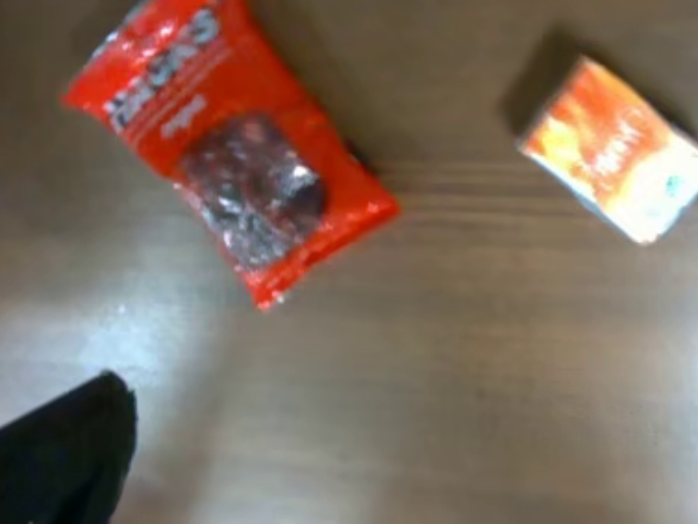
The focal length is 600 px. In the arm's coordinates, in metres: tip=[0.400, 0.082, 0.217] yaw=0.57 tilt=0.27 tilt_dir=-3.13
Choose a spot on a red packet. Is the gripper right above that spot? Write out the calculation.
Red packet: at (187, 86)
Where the gripper would land: (519, 143)
Offset right in the image ≈ -0.172 m
Offset up in the image ≈ 0.022 m
Image right, in the arm's axes = (cos(yaw), sin(yaw)) = (cos(0.57), sin(0.57)) = (0.842, 0.540)
Image up, in the arm's axes = (-sin(yaw), cos(yaw)) = (-0.540, 0.842)
Move = offset right * image right + offset up * image up = -0.172 * (0.842, 0.540) + 0.022 * (-0.540, 0.842) = (-0.157, -0.074) m
Goal = tip + move = (0.400, 0.082) + (-0.157, -0.074) = (0.243, 0.008) m
Length of the move = sqrt((-0.157)^2 + (-0.074)^2) = 0.174 m
Lined up (within 0.02 m)? 0.174 >= 0.02, so no
